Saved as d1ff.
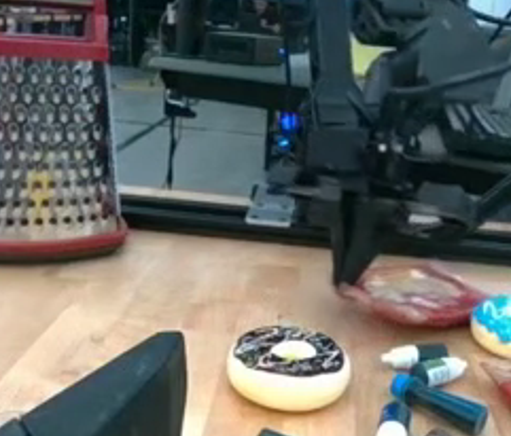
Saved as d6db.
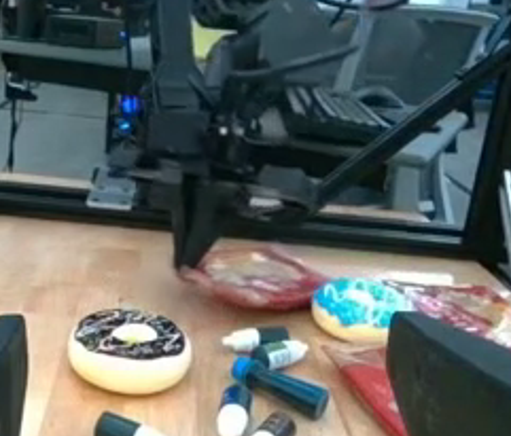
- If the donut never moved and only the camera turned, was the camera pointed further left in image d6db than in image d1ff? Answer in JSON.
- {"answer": "no"}
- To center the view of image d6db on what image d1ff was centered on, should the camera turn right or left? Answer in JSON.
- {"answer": "left"}
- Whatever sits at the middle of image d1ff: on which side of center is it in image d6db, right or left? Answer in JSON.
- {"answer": "left"}
